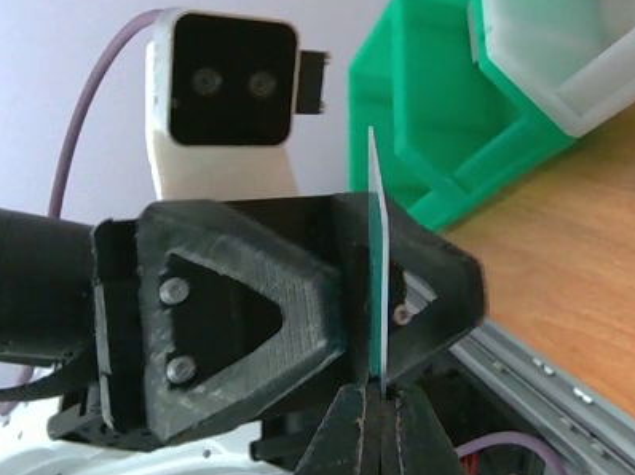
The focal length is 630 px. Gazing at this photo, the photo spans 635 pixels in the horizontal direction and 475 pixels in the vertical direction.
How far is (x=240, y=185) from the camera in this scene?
0.706ft

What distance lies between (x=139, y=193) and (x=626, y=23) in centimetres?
50.8

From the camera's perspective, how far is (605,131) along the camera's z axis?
34.7 centimetres

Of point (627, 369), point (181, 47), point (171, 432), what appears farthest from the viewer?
point (627, 369)

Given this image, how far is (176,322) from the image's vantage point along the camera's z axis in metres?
0.170

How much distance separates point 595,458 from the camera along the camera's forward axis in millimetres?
339

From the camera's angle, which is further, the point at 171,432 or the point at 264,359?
the point at 171,432

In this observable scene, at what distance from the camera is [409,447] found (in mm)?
70

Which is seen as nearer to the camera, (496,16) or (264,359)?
(264,359)

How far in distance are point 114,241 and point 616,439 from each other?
0.927ft

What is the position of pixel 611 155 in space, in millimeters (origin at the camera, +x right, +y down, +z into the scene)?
(168, -47, 341)

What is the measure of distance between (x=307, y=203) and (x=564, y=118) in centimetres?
18.7

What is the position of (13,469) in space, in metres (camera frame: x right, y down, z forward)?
(-0.176, 0.134, 0.390)

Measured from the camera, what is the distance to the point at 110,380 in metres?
0.183

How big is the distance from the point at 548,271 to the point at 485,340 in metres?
0.091

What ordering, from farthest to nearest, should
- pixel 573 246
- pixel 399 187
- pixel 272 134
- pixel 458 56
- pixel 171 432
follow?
pixel 399 187 → pixel 458 56 → pixel 573 246 → pixel 272 134 → pixel 171 432

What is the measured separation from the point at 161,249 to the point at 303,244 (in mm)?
49

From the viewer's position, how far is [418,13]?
1.525 feet

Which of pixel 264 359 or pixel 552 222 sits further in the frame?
pixel 552 222

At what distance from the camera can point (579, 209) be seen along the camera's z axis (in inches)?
14.36

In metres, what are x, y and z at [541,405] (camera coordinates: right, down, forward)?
(0.140, 0.105, 0.386)

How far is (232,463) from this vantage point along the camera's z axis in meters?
0.422

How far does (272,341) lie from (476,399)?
1.129 ft
